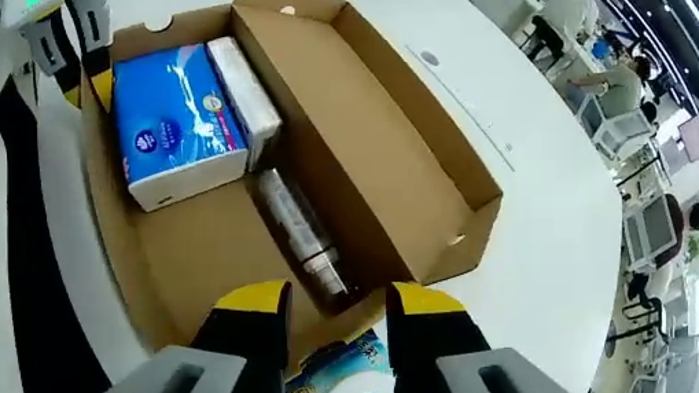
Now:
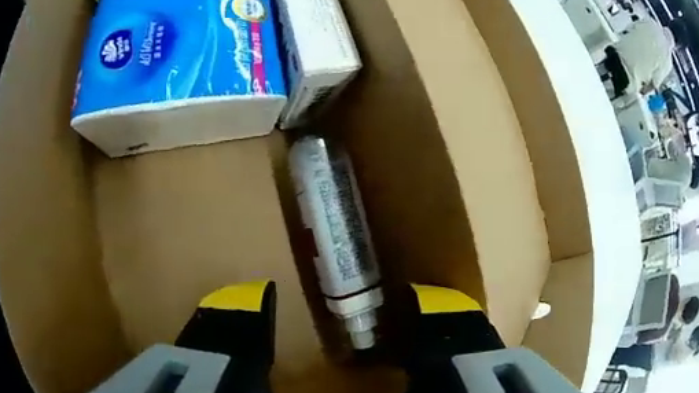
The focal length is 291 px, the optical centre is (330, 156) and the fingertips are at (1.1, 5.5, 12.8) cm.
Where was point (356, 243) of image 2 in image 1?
[309, 222]
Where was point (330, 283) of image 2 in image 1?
[300, 251]
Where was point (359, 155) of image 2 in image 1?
[297, 172]
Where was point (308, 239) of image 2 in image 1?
[281, 230]
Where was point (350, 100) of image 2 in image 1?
[284, 142]
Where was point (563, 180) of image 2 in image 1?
[461, 158]
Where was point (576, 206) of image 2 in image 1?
[476, 168]
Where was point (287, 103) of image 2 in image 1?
[249, 153]
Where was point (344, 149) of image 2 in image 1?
[289, 170]
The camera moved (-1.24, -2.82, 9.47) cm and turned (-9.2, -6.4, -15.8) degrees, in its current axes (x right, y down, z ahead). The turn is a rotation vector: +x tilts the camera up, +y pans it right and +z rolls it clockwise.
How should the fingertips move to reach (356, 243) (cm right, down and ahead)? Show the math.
Match in image 1: (309, 222)
Lens distortion: small
Corrected for the turn = (309, 222) rotated by (9.2, 6.4, 15.8) degrees = (331, 171)
Disparity in y = 171 - 243 = -72 px
Pixels from centre = 171 - 156 = 15 px
Depth = (focal length * move down - pixels from centre * move ahead) / disparity = (291 * (-2.82) - 15 * 9.47) / (-72) = (-820.62 - 142.05) / (-72) = -962.67 / (-72) = 13.4 cm
Right of the camera ~ 1.2 cm
Down from the camera ~ 4.2 cm
From the fingertips = (right, down, depth) - fingertips = (1.2, 4.2, 13.4) - (1.1, 5.5, 12.8) = (0.1, -1.3, 0.6) cm
Between the fingers? maybe
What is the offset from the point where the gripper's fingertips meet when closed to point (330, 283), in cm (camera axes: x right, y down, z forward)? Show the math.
Match in image 1: (300, 251)
Lens distortion: small
Corrected for the turn = (300, 251) rotated by (9.2, 6.4, 15.8) degrees = (315, 195)
Disparity in y = 195 - 283 = -88 px
Pixels from centre = 195 - 156 = 39 px
Depth = (focal length * move down - pixels from centre * move ahead) / disparity = (291 * (-2.82) - 39 * 9.47) / (-88) = (-820.62 - 369.33) / (-88) = -1189.95 / (-88) = 13.5 cm
Right of the camera ~ 0.0 cm
Down from the camera ~ 6.3 cm
From the fingertips = (right, down, depth) - fingertips = (0.0, 6.3, 13.5) - (1.1, 5.5, 12.8) = (-1.1, 0.8, 0.7) cm
Between the fingers? maybe
